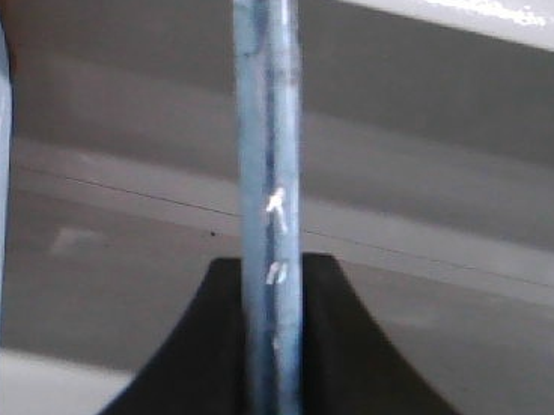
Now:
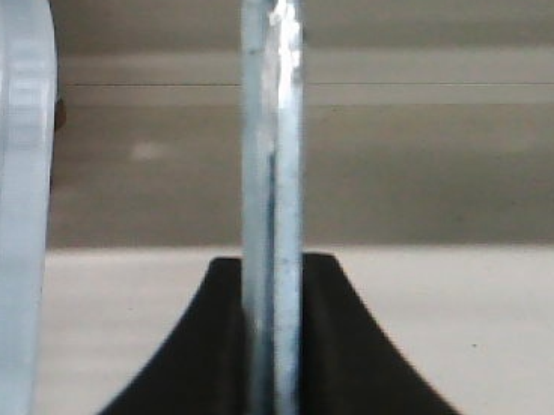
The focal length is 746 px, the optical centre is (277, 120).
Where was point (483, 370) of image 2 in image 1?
out of view
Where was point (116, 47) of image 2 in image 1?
[73, 145]
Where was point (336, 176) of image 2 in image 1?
hidden
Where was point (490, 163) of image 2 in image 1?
[404, 336]
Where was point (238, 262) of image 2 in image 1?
on the gripper
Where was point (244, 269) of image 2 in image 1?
on the gripper
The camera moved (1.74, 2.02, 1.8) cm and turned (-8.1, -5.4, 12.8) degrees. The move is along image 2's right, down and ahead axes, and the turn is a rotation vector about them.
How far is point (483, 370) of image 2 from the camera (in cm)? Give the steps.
Same point in image 1: out of view, so can't triangulate
Depth by eye ≈ 36.0 cm
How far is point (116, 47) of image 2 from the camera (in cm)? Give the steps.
Same point in image 1: (73, 145)
Lens distortion: small
Corrected for the turn = (73, 145) rotated by (8.1, 5.4, -12.8) degrees = (145, 77)
Disparity in y = 77 − 47 = 30 px
Pixels from centre = 77 − 120 = -43 px
Depth = (focal length × move down − pixels from centre × move ahead) ÷ disparity = (746 × 2.02 − (-43) × 1.8) ÷ 30 = (1506.92 − (-77.4)) ÷ 30 = 1584.32 ÷ 30 = 52.8 cm
